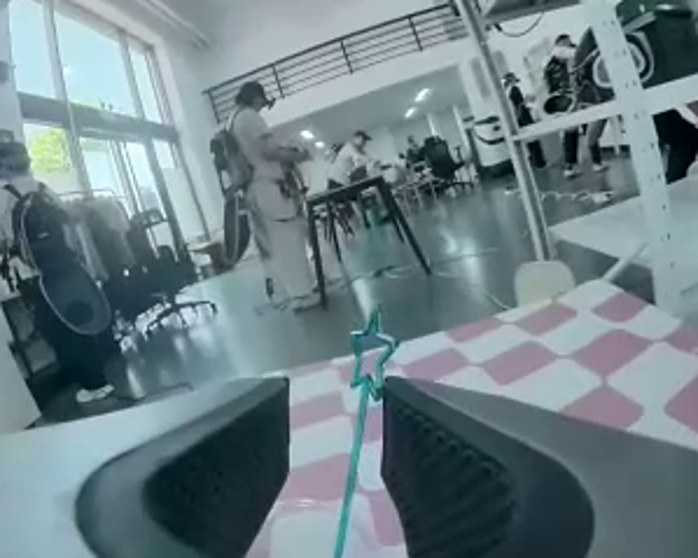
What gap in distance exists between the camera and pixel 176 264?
3.414 metres

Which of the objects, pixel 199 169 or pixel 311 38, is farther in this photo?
pixel 199 169

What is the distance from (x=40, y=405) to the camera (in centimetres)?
203.5

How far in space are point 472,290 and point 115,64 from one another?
5998 mm

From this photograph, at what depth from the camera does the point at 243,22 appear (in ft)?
15.658

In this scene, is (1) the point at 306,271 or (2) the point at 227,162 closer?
(2) the point at 227,162

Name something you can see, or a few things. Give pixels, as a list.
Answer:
- star stick (346, 526)

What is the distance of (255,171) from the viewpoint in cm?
212.8

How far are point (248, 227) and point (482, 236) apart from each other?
1860 mm

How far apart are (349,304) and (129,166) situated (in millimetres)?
4032

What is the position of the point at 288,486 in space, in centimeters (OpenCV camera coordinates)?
(-6.3, 22.8, 36.7)

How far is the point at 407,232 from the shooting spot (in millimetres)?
2275

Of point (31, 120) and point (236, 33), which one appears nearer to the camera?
point (31, 120)

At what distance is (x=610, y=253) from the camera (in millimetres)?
823

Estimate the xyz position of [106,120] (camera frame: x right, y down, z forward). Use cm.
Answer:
(-335.5, -206.1, 387.2)

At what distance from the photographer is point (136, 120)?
456.3cm

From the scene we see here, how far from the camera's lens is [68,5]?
10.320 ft

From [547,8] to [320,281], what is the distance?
2007 mm
